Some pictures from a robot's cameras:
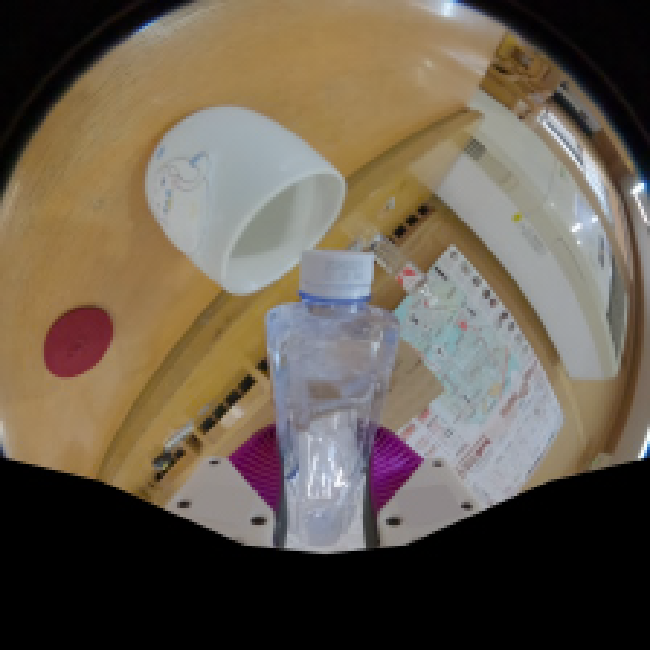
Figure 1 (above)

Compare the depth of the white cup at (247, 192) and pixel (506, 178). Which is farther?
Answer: Pixel (506, 178)
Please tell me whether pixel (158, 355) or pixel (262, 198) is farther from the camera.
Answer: Pixel (158, 355)
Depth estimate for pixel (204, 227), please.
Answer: 3.4 in
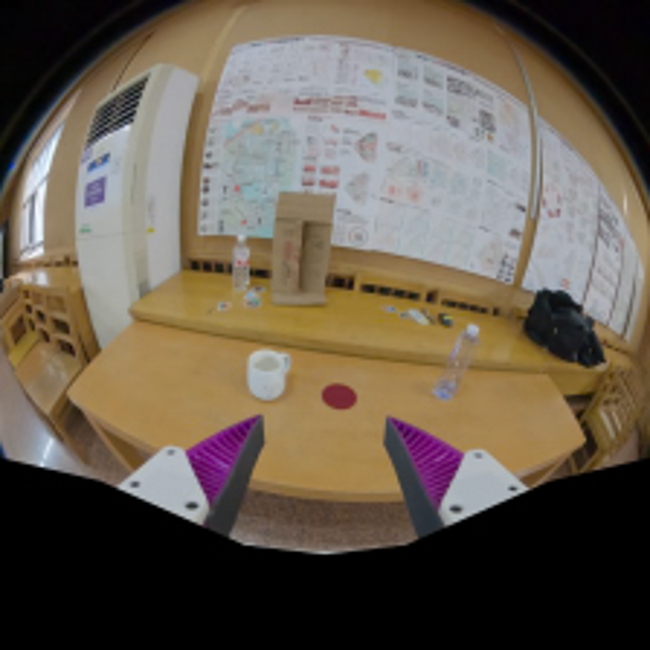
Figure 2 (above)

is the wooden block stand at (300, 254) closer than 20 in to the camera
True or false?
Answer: False
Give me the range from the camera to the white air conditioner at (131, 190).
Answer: 24.5 in
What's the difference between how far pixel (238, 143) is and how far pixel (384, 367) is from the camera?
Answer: 4.9 in
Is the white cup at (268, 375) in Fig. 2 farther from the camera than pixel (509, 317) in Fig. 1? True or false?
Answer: False
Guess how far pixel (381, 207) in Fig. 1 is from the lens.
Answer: 16.7 in
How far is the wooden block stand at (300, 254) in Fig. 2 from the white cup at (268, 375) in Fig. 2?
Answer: 23.2 in
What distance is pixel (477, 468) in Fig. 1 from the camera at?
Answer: 30.9 in
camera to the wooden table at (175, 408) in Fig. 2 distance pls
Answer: 19.8 in
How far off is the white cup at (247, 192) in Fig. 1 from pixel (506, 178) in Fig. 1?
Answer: 30.7 in
